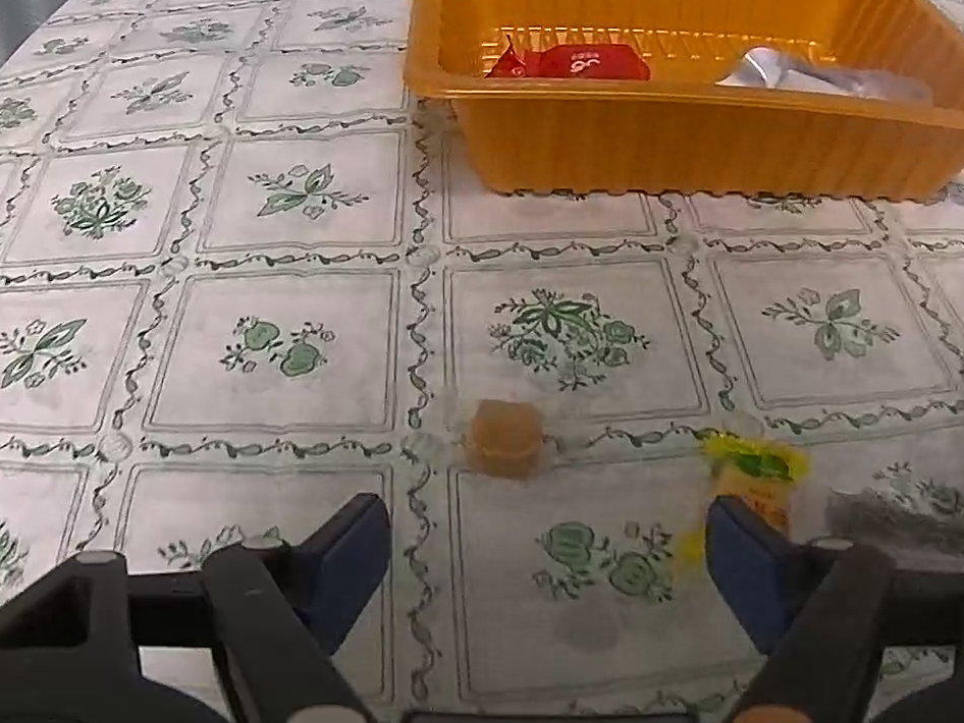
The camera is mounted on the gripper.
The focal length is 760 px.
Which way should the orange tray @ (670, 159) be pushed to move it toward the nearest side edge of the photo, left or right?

right

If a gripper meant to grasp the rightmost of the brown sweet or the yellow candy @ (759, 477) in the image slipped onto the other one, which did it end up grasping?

the brown sweet

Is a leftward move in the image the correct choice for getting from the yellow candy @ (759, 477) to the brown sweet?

yes

